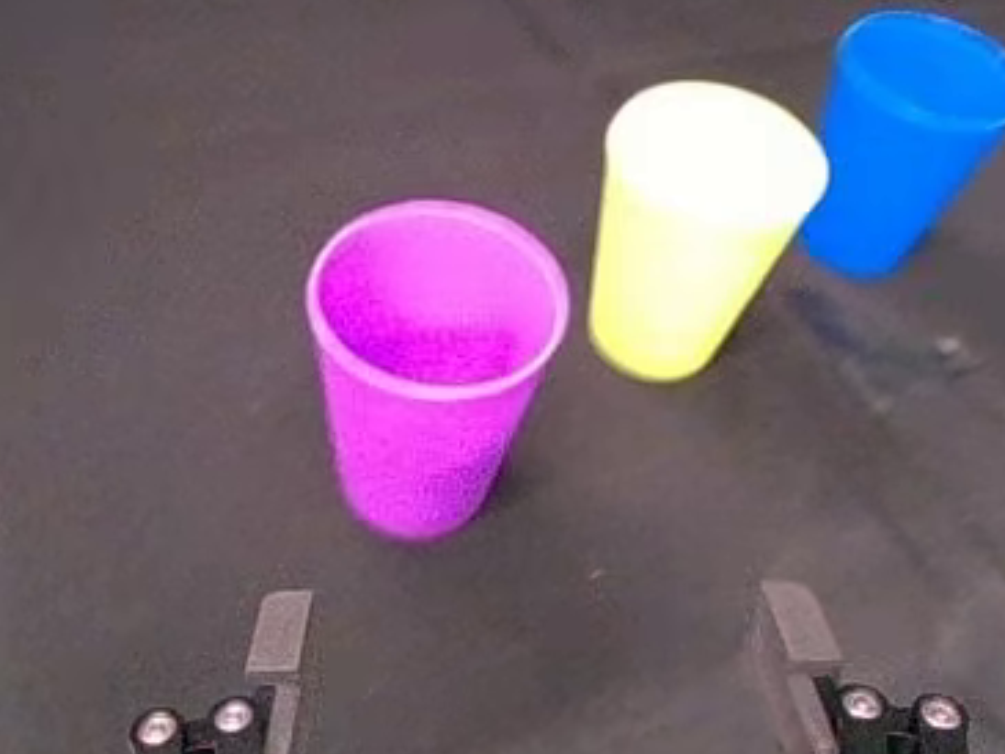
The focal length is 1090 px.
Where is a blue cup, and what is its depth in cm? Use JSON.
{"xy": [943, 78], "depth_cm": 39.9}
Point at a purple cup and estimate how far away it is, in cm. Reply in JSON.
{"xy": [436, 304], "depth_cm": 30.8}
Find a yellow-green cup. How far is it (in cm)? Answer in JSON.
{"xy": [717, 174], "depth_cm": 33.0}
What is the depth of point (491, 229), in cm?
28.6
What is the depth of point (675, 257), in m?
0.313
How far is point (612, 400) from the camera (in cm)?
35.7
